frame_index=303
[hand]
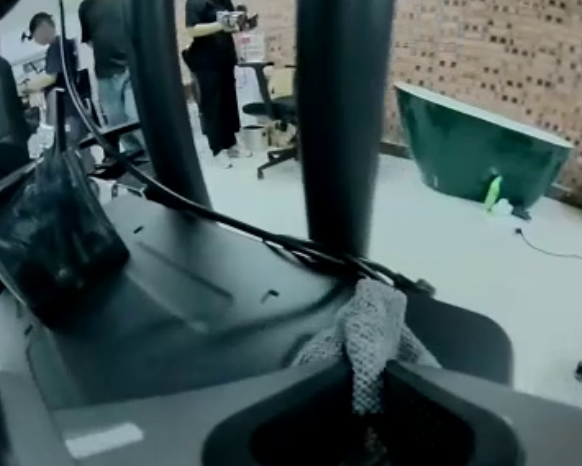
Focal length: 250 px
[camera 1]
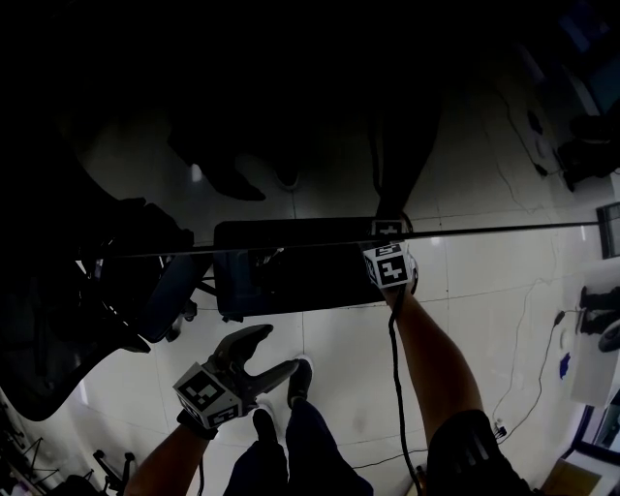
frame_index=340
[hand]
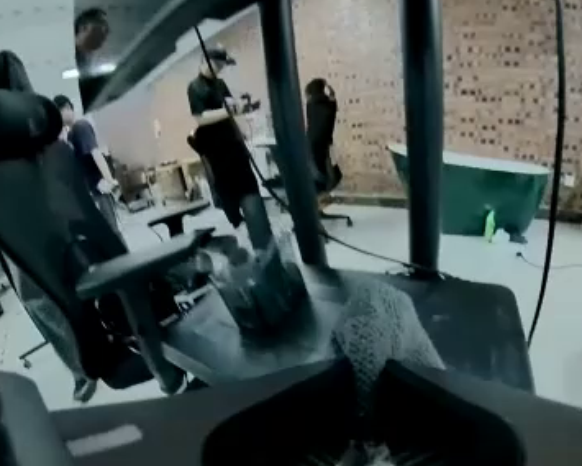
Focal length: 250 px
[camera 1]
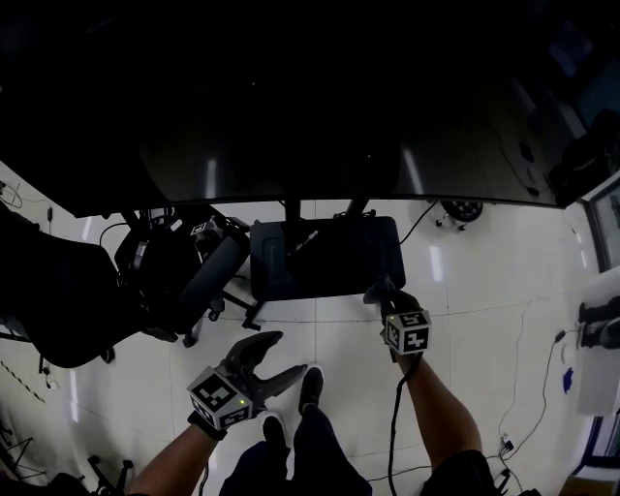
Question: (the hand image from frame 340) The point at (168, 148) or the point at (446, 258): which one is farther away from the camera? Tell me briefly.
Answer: The point at (168, 148), I'd say.

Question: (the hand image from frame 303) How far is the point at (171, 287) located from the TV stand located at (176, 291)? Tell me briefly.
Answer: roughly 0.6 centimeters

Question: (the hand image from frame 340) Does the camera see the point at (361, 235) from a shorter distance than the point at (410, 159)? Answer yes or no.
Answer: no

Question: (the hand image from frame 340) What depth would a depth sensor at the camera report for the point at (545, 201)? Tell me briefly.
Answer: Approximately 145.2 centimeters.

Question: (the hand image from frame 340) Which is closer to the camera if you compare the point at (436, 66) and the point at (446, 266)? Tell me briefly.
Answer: The point at (436, 66) is closest.

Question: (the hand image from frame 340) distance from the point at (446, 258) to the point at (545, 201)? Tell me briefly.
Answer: Somewhere around 130.7 centimeters.

